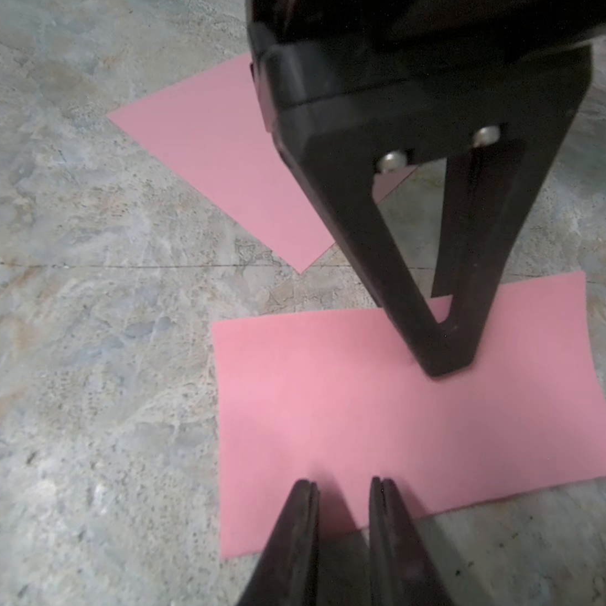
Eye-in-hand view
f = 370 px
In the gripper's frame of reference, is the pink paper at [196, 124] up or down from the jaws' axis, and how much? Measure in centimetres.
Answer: up by 8.0 cm
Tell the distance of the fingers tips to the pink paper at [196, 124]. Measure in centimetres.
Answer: 16.7 cm
